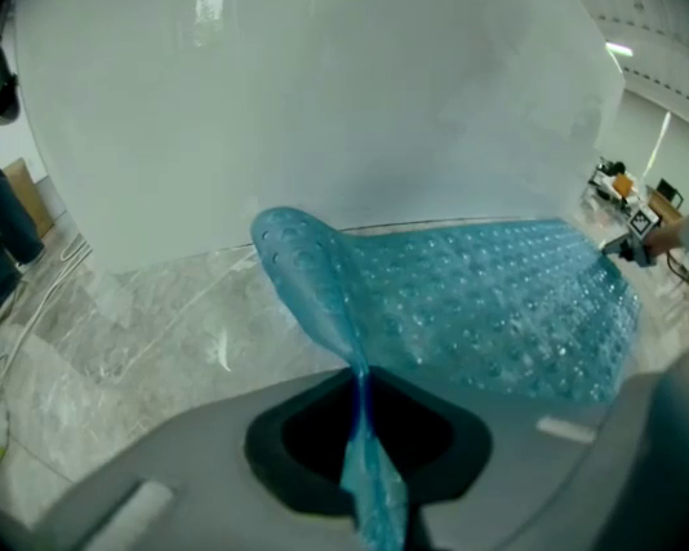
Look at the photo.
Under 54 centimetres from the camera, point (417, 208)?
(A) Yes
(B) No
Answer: A
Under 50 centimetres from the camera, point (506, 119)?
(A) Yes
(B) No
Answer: A
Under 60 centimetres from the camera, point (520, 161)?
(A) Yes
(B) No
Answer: A
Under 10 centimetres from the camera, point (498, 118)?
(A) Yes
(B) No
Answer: B
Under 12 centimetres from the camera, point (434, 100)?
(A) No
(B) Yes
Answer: A
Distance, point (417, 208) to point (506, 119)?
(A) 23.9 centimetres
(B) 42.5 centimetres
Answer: A
